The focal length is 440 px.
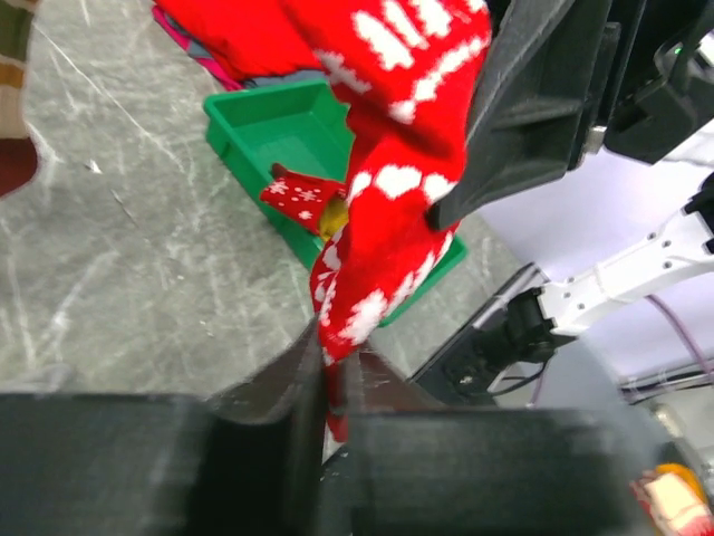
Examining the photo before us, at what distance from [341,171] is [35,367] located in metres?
0.489

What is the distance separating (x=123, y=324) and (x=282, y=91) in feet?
1.332

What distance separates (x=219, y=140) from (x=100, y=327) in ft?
0.927

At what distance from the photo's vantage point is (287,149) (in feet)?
2.210

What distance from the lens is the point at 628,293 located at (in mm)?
465

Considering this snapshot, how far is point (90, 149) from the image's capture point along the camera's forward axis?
506 millimetres

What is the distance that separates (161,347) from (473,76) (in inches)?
16.58

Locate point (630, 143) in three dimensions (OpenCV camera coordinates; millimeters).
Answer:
(159, -74, 250)

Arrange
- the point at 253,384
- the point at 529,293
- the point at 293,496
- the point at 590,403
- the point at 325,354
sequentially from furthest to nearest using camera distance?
the point at 590,403 → the point at 529,293 → the point at 325,354 → the point at 253,384 → the point at 293,496

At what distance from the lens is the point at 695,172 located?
2.148ft

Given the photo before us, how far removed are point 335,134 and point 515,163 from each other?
637 mm

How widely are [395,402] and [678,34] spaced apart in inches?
9.77

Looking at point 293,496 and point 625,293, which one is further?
point 625,293

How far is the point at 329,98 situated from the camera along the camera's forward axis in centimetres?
71.7

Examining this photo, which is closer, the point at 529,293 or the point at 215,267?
the point at 215,267

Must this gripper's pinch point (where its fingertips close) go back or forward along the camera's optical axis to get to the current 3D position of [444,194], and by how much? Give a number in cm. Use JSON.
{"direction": "back", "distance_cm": 5.0}

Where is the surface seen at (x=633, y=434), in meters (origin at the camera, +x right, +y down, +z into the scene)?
(0.495, 0.292, 0.769)

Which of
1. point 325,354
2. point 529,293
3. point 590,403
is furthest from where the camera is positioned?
point 590,403

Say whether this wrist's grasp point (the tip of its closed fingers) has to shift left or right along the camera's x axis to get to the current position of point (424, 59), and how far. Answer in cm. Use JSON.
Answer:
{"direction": "right", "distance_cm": 2.1}

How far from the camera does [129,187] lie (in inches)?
19.99

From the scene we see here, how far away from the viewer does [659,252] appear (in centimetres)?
43.9

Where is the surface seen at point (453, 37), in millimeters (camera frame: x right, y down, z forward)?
(23, -54, 101)

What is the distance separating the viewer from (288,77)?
0.700 meters

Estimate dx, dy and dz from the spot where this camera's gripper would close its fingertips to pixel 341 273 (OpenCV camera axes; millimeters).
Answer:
(3, -17, -50)

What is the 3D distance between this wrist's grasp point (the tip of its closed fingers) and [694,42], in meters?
0.231

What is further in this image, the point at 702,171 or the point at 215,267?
the point at 702,171

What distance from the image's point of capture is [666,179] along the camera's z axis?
681 millimetres
